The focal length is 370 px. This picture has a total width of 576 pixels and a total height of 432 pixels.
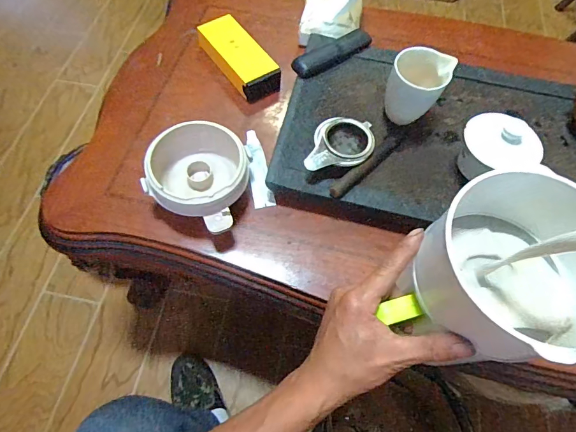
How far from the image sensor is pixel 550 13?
4.740 ft

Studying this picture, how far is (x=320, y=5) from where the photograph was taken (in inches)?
24.71

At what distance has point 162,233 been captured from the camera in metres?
0.486

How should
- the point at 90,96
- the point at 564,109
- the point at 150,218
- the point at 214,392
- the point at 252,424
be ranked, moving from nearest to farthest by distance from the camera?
the point at 252,424 < the point at 150,218 < the point at 564,109 < the point at 214,392 < the point at 90,96

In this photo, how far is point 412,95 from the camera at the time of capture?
1.705 ft

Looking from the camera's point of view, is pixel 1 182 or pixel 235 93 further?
pixel 1 182

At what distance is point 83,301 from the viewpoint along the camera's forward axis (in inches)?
34.95

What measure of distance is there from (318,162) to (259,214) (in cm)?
10.7

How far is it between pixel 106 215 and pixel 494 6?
162.8 cm

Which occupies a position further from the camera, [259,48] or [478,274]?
[259,48]

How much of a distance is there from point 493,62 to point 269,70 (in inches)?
15.76

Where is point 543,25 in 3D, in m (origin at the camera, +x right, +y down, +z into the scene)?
(0.965, -0.723, 1.450)

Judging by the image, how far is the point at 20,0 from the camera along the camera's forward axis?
1.361 m

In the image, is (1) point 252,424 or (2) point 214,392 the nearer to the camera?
(1) point 252,424

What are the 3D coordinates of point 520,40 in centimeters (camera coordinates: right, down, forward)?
(43.0, -32.5, 70.6)

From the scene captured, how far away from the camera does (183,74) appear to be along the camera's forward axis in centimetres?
60.2

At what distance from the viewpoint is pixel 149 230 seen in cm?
48.6

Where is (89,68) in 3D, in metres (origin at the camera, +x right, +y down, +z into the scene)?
(-0.630, -0.468, 1.166)

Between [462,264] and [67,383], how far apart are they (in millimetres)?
887

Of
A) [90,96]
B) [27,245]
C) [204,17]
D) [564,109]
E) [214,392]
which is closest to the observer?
[564,109]

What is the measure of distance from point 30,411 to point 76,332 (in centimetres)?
18.4

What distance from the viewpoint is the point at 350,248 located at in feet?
1.637

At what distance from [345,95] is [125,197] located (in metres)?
0.350
